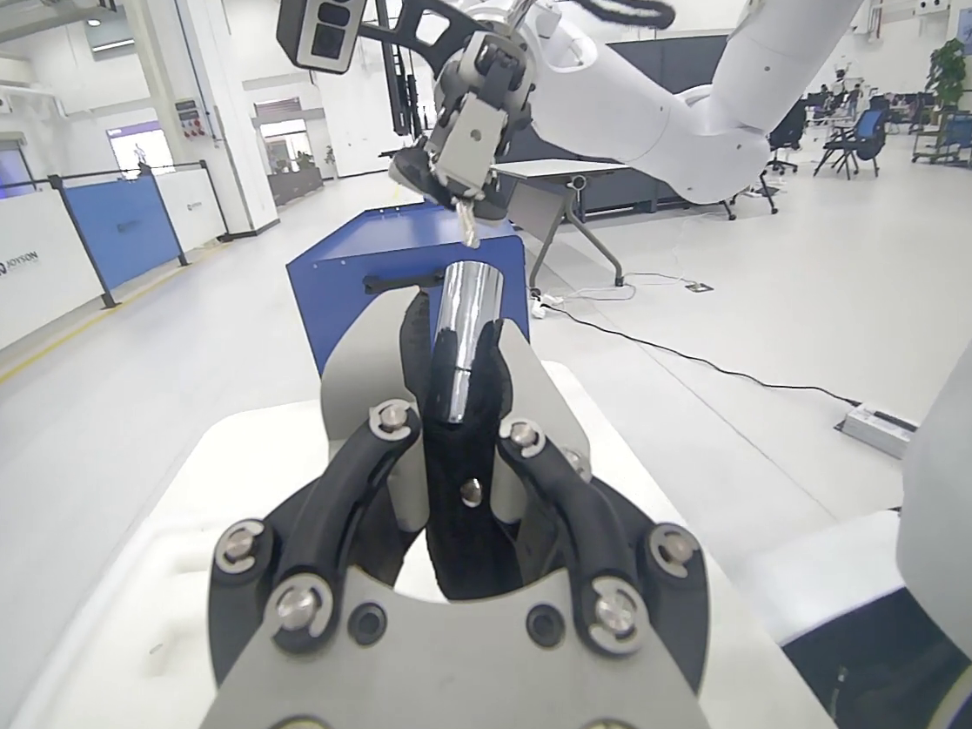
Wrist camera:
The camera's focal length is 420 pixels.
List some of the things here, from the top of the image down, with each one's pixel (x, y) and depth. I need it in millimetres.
- office chair: [867, 138], 4372 mm
- white barrier panel: [189, 199], 5228 mm
- blue barrier panel: [125, 226], 4072 mm
- blue barrier panel: [326, 280], 715 mm
- white power strip: [891, 435], 1154 mm

